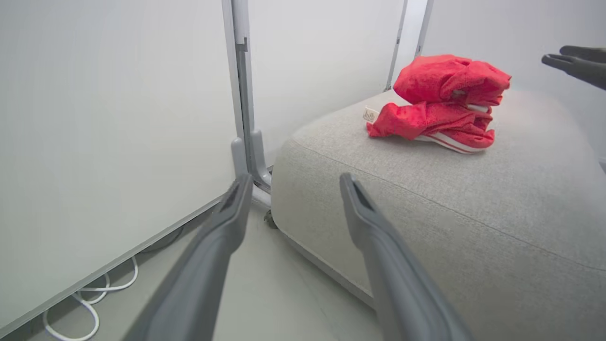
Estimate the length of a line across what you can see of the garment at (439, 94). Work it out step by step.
Actual span ~ 13.4 cm
Endpoints: (431, 141), (447, 55)
Apparent span = sqrt((447 - 431)**2 + (141 - 55)**2) = 87 px
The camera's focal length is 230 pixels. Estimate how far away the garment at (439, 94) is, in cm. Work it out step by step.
Distance from the camera = focal length * actual span / apparent span = 230 * 13.4 / 87 = 35.4 cm
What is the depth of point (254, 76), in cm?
66.9
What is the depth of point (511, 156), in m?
0.358
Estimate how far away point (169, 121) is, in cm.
51.5
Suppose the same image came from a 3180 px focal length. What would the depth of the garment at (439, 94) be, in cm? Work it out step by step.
Distance from the camera = focal length * actual span / apparent span = 3180 * 13.4 / 87 = 489.8 cm
